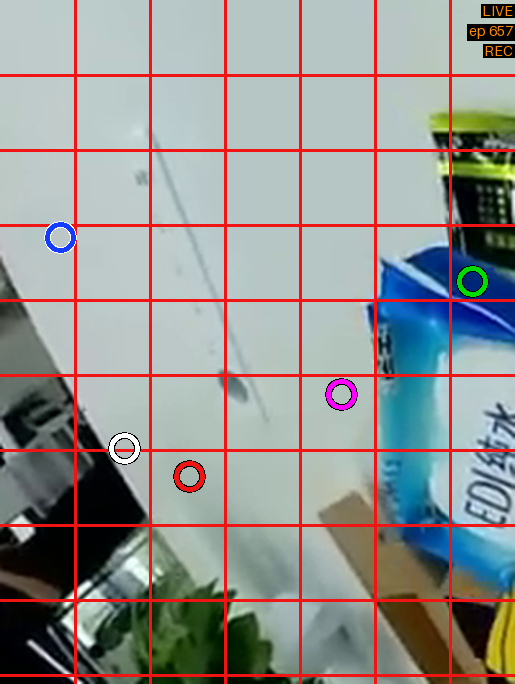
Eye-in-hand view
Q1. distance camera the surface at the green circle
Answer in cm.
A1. ~12.1 cm

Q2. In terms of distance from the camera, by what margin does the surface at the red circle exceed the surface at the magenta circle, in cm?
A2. ~38.9 cm

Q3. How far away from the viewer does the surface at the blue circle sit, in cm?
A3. ~64.0 cm

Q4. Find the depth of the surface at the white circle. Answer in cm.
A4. ~99.0 cm

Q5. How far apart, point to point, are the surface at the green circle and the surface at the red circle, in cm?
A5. ~73.3 cm

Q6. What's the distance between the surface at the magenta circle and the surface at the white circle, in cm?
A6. ~67.5 cm

